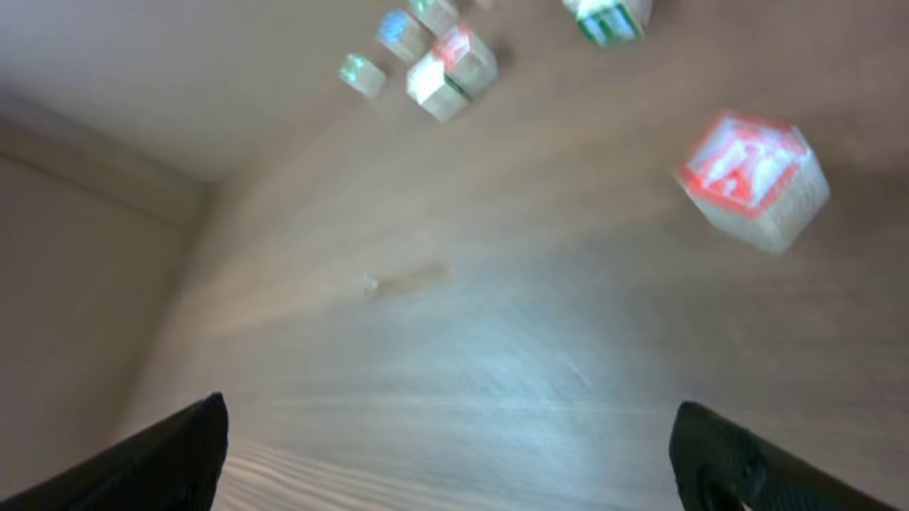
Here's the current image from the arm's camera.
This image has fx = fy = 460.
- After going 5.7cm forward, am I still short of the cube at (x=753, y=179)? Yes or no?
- Yes.
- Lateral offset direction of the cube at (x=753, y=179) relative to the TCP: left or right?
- Right.
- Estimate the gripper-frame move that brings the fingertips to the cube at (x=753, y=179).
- Right: 10.3cm, then up: 3.0cm, then forward: 8.1cm.
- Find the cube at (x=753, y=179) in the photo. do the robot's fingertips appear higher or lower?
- Lower.
